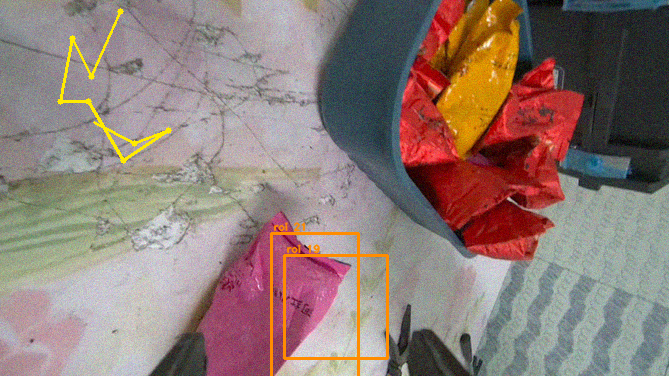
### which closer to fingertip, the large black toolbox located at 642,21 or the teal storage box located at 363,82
The teal storage box

